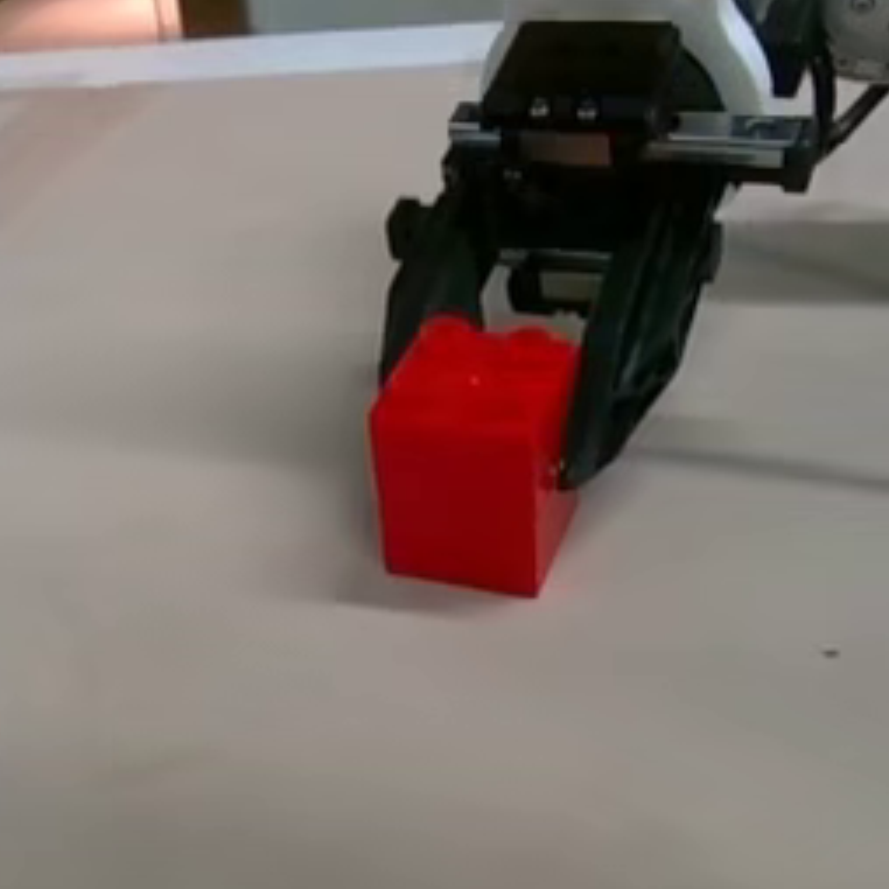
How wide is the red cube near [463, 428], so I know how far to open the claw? 3.3 centimeters
